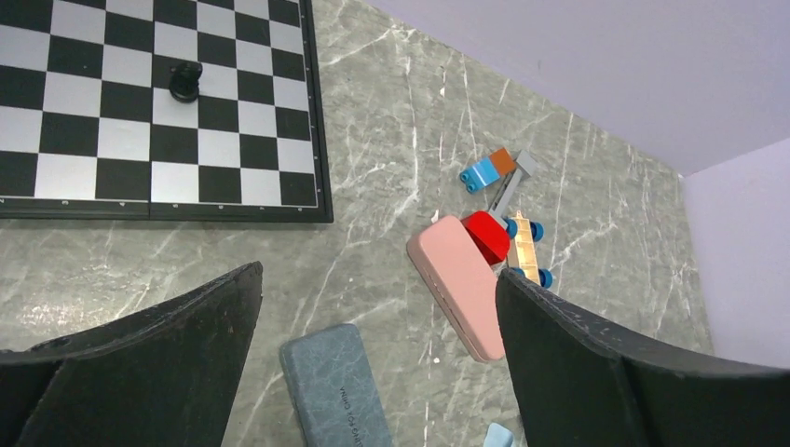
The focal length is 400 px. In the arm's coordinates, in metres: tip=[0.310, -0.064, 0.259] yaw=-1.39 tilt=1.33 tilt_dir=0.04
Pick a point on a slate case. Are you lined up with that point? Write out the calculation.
Slate case: pixel (327, 372)
Where the gripper would land if lowered straight down: (246, 341)
Offset right in the image ≈ 0.063 m
Offset up in the image ≈ -0.025 m
Image right, in the arm's axes = (cos(yaw), sin(yaw)) = (cos(-1.39), sin(-1.39)) = (0.180, -0.984)
Image up, in the arm's axes = (-sin(yaw), cos(yaw)) = (0.984, 0.180)
Move = offset right × image right + offset up × image up = 0.063 × (0.180, -0.984) + (-0.025) × (0.984, 0.180) = (-0.013, -0.066) m
Target = tip + move = (0.310, -0.064) + (-0.013, -0.066) = (0.297, -0.130) m
Distance to move = √((-0.013)² + (-0.066)²) = 0.067 m
Lined up (within 0.02 m)? 0.067 ≥ 0.02, so no
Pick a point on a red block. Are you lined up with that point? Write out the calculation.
Red block: pixel (486, 232)
Where the gripper would land if lowered straight down: (246, 341)
Offset right in the image ≈ 0.246 m
Offset up in the image ≈ 0.140 m
Image right, in the arm's axes = (cos(yaw), sin(yaw)) = (cos(-1.39), sin(-1.39)) = (0.180, -0.984)
Image up, in the arm's axes = (-sin(yaw), cos(yaw)) = (0.984, 0.180)
Move = offset right × image right + offset up × image up = 0.246 × (0.180, -0.984) + 0.140 × (0.984, 0.180) = (0.182, -0.217) m
Target = tip + move = (0.310, -0.064) + (0.182, -0.217) = (0.492, -0.281) m
Distance to move = √(0.182² + (-0.217)²) = 0.283 m
Lined up (within 0.02 m)? 0.283 ≥ 0.02, so no
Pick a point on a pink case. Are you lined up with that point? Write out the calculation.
Pink case: pixel (454, 269)
Where the gripper would land if lowered straight down: (246, 341)
Offset right in the image ≈ 0.200 m
Offset up in the image ≈ 0.087 m
Image right, in the arm's axes = (cos(yaw), sin(yaw)) = (cos(-1.39), sin(-1.39)) = (0.180, -0.984)
Image up, in the arm's axes = (-sin(yaw), cos(yaw)) = (0.984, 0.180)
Move = offset right × image right + offset up × image up = 0.200 × (0.180, -0.984) + 0.087 × (0.984, 0.180) = (0.122, -0.181) m
Target = tip + move = (0.310, -0.064) + (0.122, -0.181) = (0.432, -0.245) m
Distance to move = √(0.122² + (-0.181)²) = 0.218 m
Lined up (within 0.02 m)? 0.218 ≥ 0.02, so no
